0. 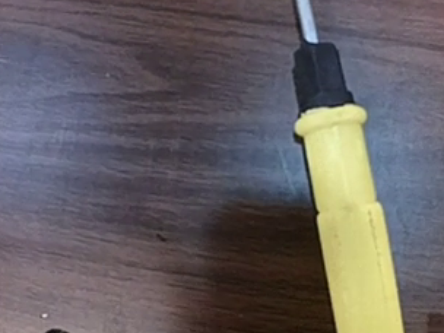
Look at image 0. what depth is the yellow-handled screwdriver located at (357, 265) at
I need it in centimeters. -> 11.7 centimetres
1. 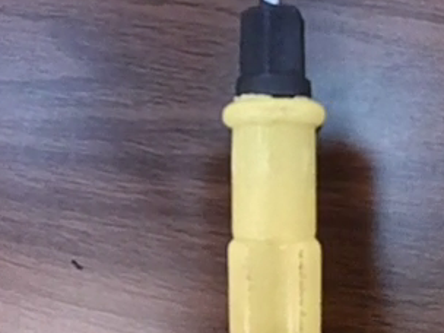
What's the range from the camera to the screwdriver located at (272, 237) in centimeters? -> 8.1 centimetres
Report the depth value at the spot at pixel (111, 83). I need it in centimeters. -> 11.1 centimetres
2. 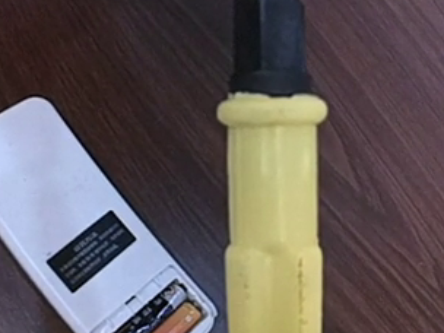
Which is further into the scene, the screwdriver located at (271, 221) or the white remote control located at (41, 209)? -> the white remote control
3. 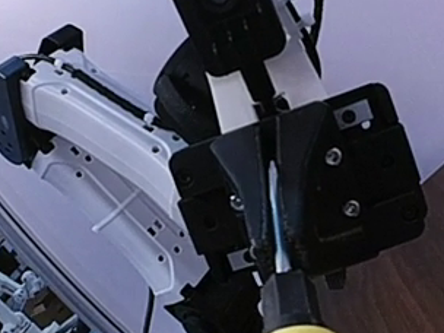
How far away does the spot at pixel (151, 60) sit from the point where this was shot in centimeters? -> 67.0 centimetres
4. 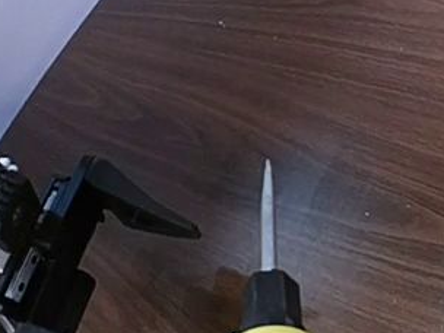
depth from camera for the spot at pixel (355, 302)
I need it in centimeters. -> 33.3 centimetres
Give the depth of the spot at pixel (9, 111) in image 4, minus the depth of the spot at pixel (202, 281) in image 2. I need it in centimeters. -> 51.7 centimetres
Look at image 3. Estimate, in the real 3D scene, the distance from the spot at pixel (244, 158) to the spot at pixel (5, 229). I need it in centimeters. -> 67.3 centimetres
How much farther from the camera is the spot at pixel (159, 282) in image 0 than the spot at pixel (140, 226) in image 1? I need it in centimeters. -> 3.3 centimetres
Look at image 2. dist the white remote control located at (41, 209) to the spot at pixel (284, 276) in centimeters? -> 14.5 centimetres
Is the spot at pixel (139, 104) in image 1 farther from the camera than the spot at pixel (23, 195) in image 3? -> nope
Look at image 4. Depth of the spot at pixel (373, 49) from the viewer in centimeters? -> 42.2 centimetres
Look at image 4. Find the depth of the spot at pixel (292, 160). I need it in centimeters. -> 41.3 centimetres
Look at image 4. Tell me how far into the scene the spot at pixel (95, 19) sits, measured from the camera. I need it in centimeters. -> 69.7 centimetres
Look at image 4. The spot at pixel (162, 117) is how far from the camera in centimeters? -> 51.9 centimetres
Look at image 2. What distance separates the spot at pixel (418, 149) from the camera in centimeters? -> 31.5 centimetres
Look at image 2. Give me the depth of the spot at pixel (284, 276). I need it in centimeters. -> 8.3 centimetres
